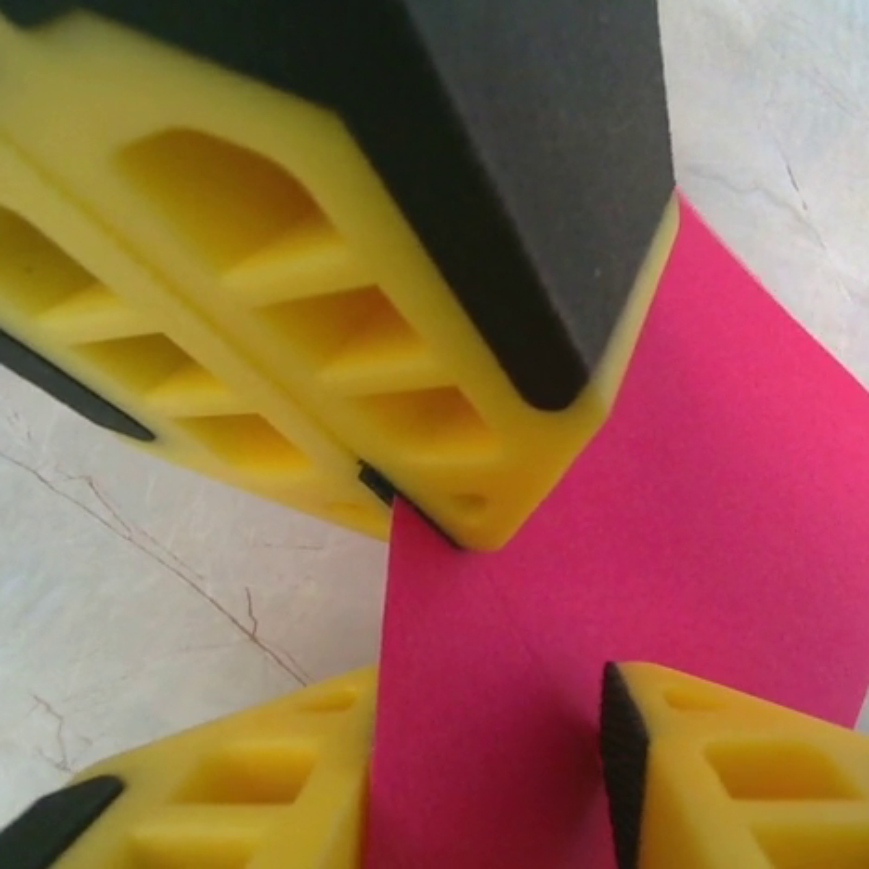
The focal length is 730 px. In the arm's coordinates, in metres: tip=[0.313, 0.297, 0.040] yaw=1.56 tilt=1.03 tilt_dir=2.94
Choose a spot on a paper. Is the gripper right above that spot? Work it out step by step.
Paper: pixel (728, 535)
Going straight down, the gripper lands at: (511, 700)
Gap right in the image ≈ 0.043 m
Gap up in the image ≈ 0.031 m
Image right, in the arm's axes = (cos(yaw), sin(yaw)) = (cos(1.56), sin(1.56)) = (0.011, 1.000)
Image up, in the arm's axes = (-sin(yaw), cos(yaw)) = (-1.000, 0.011)
Move = gap right * image right + gap up * image up = 0.043 * (0.011, 1.000) + 0.031 * (-1.000, 0.011) = (-0.031, 0.043) m
New position = tip + move = (0.313, 0.297) + (-0.031, 0.043) = (0.282, 0.340) m
Distance to move = sqrt((-0.031)^2 + 0.043^2) = 0.053 m
Lined up (within 0.02 m)? 0.053 >= 0.02, so no
